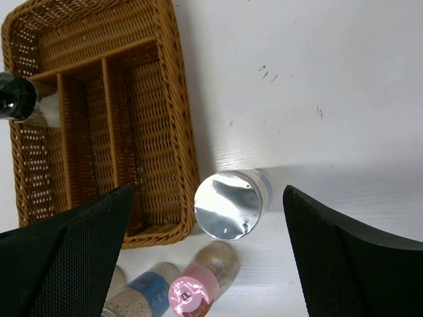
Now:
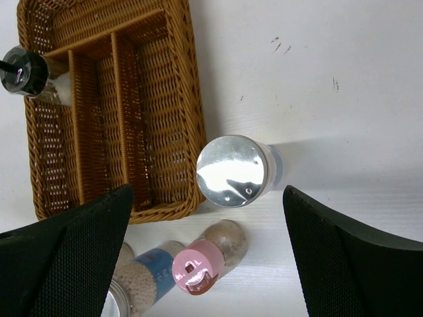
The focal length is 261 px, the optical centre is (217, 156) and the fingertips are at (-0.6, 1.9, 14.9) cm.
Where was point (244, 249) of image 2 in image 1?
[235, 269]
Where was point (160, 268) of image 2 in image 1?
[155, 293]
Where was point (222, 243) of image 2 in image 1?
[214, 264]
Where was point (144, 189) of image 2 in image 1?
[135, 213]
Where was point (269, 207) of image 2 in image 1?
[261, 228]
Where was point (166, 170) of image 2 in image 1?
[157, 193]
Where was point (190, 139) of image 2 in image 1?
[182, 164]
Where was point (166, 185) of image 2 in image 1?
[157, 208]
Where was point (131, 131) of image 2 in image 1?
[122, 155]
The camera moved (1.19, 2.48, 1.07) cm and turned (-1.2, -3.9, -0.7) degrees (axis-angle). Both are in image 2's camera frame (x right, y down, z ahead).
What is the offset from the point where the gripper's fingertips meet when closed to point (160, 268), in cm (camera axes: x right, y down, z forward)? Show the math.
In image 1: (155, 293)
Lens distortion: small
Without the rotation = (155, 293) rotated by (1.2, 3.9, 0.7) degrees = (172, 284)
Parallax in y = 284 - 268 = 16 px
Pixels from centre = 284 - 156 = 128 px
Depth = (focal length · move down - pixels from centre · move ahead) / parallax = (261 · 2.48 - 128 · 1.07) / 16 = (647.28 - 136.96) / 16 = 510.32 / 16 = 31.9 cm
Right of the camera = (x - centre x) · depth / focal length = (160 - 217) · 31.9 / 261 = -7.0 cm
Down from the camera = (y - centre y) · depth / focal length = (268 - 156) · 31.9 / 261 = 13.7 cm
Offset = (right, down, depth) - fingertips = (-7.0, 13.7, 31.9) - (-0.6, 1.9, 14.9) = (-6.4, 11.8, 17.0) cm
Between the fingers? no
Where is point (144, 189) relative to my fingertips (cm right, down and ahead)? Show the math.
In image 1: (135, 213)
Lens distortion: small
Without the rotation = (135, 213) rotated by (1.2, 3.9, 0.7) degrees = (154, 205)
Parallax in y = 205 - 189 = 16 px
Pixels from centre = 205 - 156 = 49 px
Depth = (focal length · move down - pixels from centre · move ahead) / parallax = (261 · 2.48 - 49 · 1.07) / 16 = (647.28 - 52.43) / 16 = 594.85 / 16 = 37.2 cm
Right of the camera = (x - centre x) · depth / focal length = (144 - 217) · 37.2 / 261 = -10.4 cm
Down from the camera = (y - centre y) · depth / focal length = (189 - 156) · 37.2 / 261 = 4.7 cm
Offset = (right, down, depth) - fingertips = (-10.4, 4.7, 37.2) - (-0.6, 1.9, 14.9) = (-9.8, 2.8, 22.3) cm
Between the fingers? no
